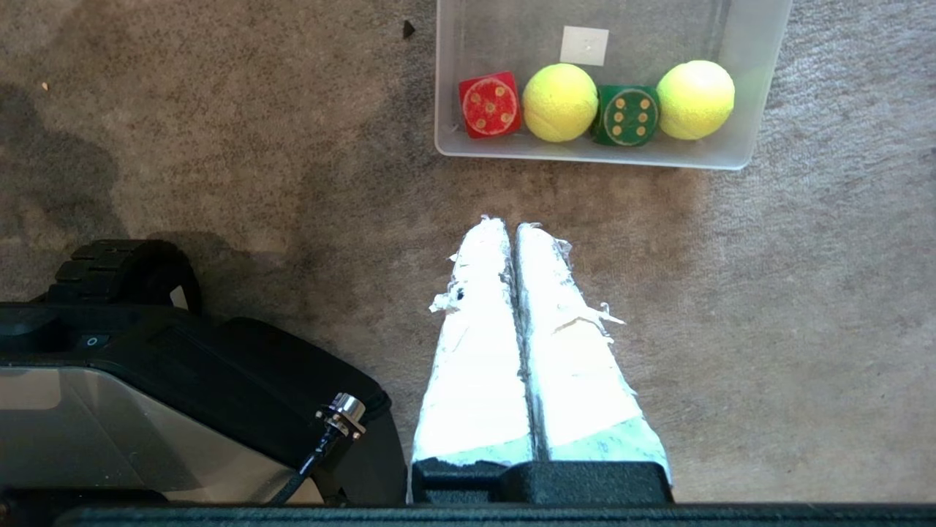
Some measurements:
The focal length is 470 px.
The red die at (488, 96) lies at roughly 0.39m from the camera.
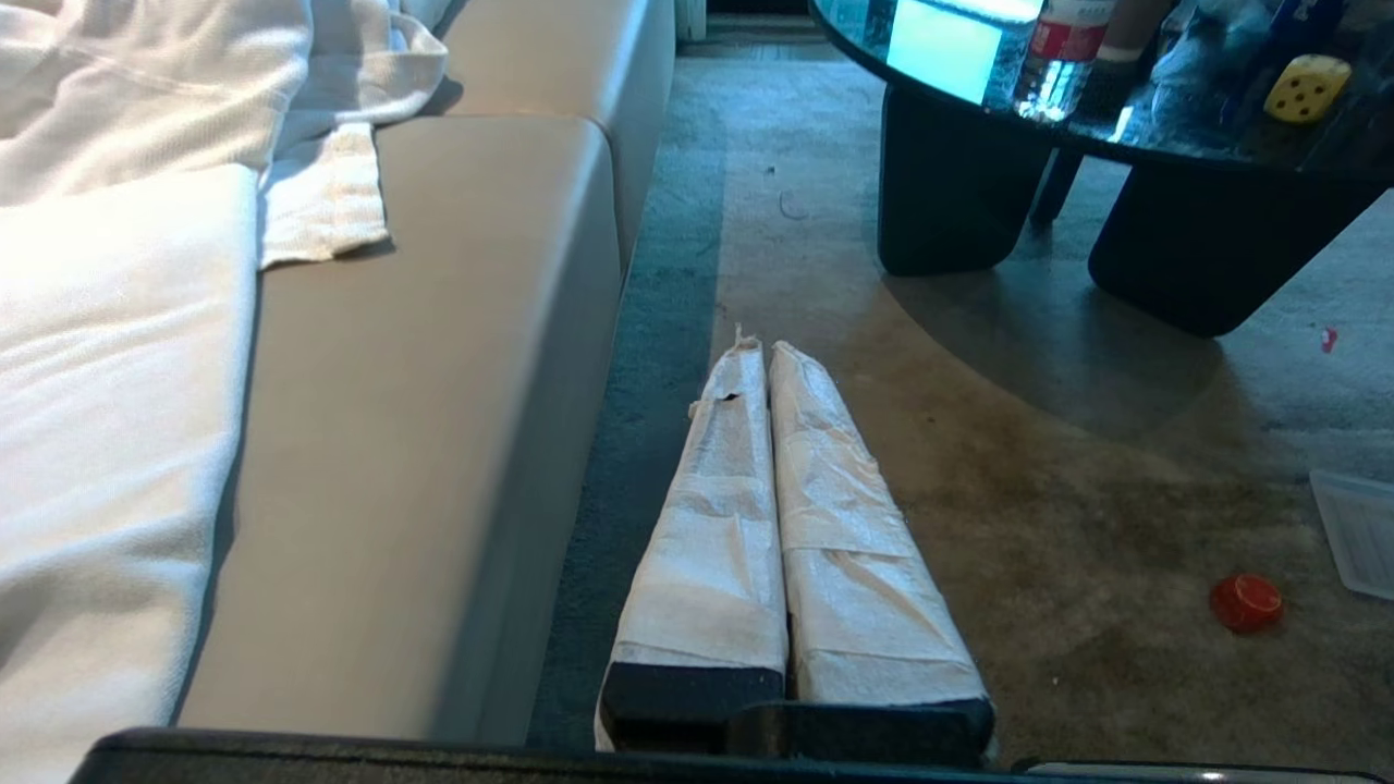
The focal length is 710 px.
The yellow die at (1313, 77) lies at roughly 0.68m from the camera.
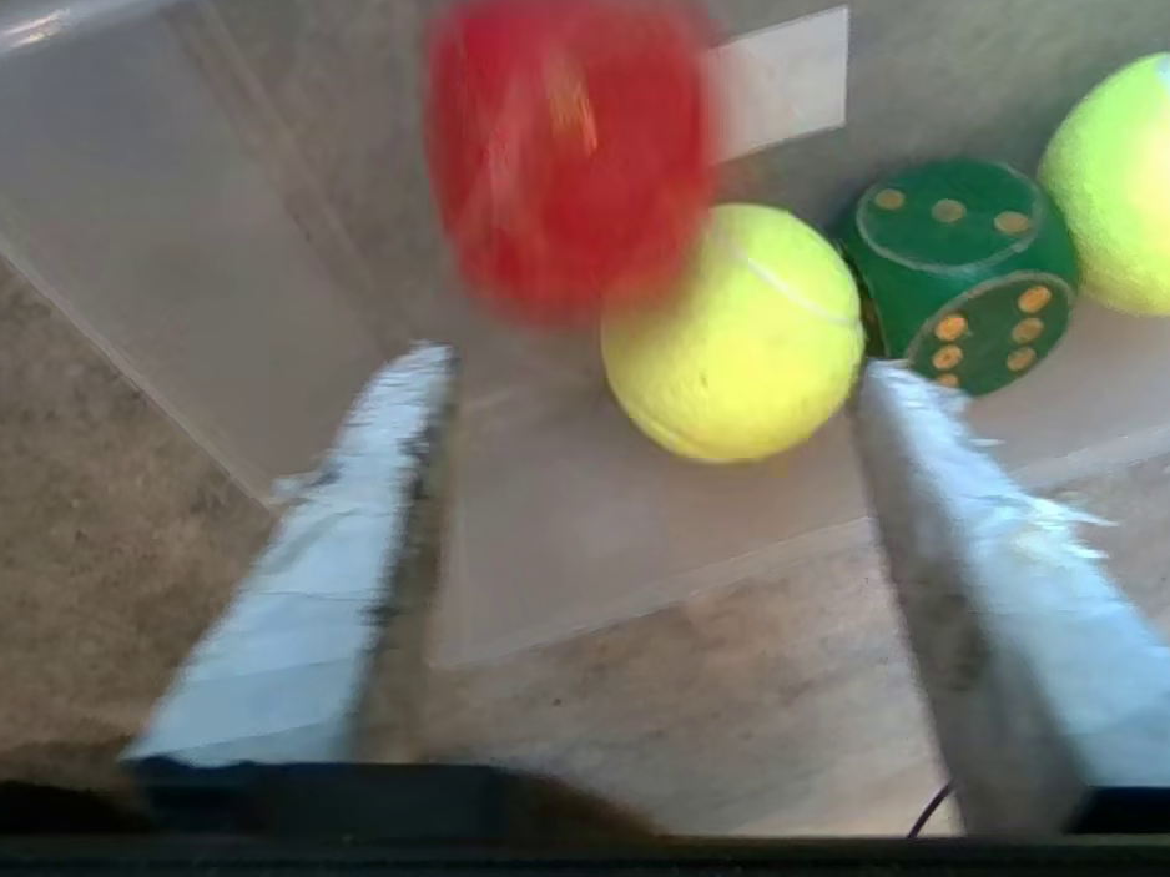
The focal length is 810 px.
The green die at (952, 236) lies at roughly 0.19m from the camera.
